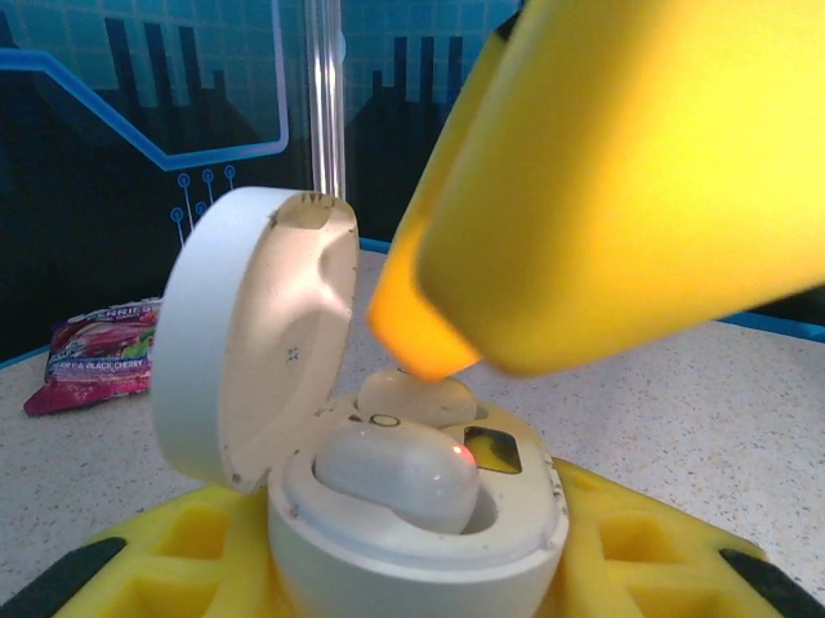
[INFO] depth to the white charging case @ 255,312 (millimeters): 57
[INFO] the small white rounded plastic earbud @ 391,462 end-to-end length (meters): 0.020
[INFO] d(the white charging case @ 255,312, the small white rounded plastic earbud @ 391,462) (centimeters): 2.4
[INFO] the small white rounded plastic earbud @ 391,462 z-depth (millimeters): 60
